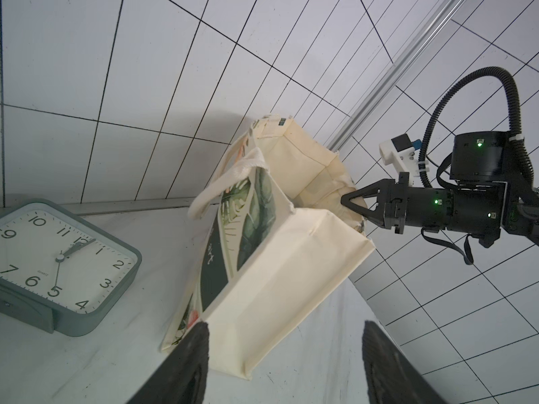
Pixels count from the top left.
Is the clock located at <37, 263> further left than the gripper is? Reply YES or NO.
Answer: YES.
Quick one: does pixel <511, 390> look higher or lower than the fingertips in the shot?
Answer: Lower.
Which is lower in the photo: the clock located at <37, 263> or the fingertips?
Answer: The fingertips.
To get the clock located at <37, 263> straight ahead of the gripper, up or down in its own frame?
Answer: Down.
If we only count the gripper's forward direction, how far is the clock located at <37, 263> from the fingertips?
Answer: 12.7 cm.
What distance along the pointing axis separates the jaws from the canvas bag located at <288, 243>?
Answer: 8.7 cm.
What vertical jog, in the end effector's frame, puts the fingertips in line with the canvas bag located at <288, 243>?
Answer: Down by 2.2 cm.
